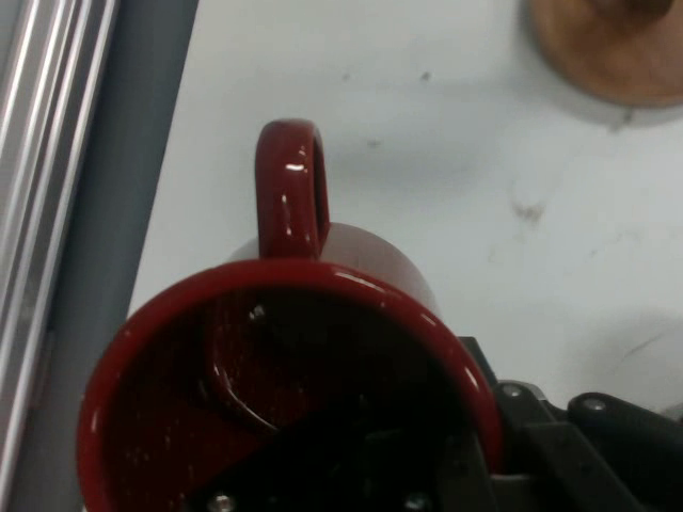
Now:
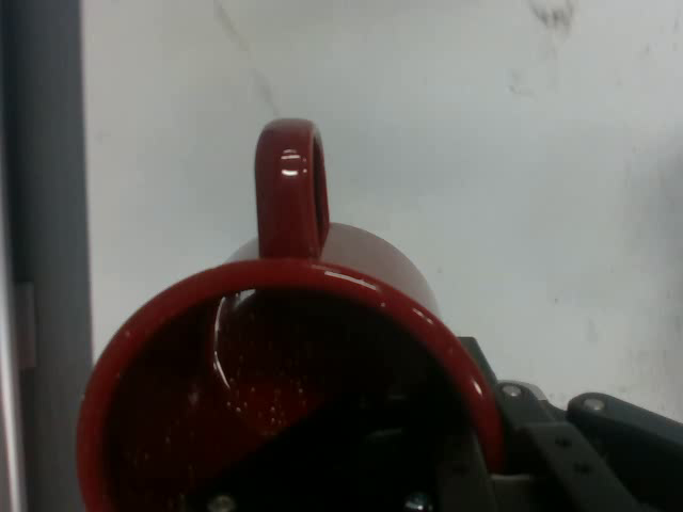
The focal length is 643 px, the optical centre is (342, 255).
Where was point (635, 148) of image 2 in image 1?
[578, 322]
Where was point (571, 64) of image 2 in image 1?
[539, 248]
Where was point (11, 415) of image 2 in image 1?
[13, 440]
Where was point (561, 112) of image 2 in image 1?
[526, 282]
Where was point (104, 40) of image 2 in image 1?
[186, 151]
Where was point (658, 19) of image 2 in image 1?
[610, 229]
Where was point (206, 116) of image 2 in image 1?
[251, 225]
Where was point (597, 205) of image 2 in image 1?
[543, 360]
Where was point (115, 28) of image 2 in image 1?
[198, 144]
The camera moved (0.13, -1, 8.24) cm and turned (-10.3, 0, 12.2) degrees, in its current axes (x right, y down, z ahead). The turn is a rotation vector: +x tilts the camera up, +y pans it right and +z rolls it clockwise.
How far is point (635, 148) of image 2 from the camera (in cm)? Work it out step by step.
In image 1: (578, 322)
Lens distortion: small
Without the rotation = (578, 322) rotated by (10.3, 0, -12.2) degrees = (576, 155)
Shift in x = 576 - 635 = -59 px
Pixels from centre = 576 - 342 = 234 px
Depth = (focal length * move right - pixels from centre * move ahead) / shift = (643 * 0.13 - 234 * 8.24) / (-59) = (83.59 - 1928.16) / (-59) = -1844.57 / (-59) = 31.3 cm
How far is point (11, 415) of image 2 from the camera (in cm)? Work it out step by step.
In image 1: (13, 440)
Lens distortion: small
Without the rotation = (13, 440) rotated by (10.3, 0, -12.2) degrees = (60, 382)
Shift in x = 60 - 11 = 49 px
Pixels from centre = 60 - 342 = -282 px
Depth = (focal length * move right - pixels from centre * move ahead) / shift = (643 * 0.13 - (-282) * 8.24) / 49 = (83.59 - (-2323.68)) / 49 = 2407.27 / 49 = 49.1 cm
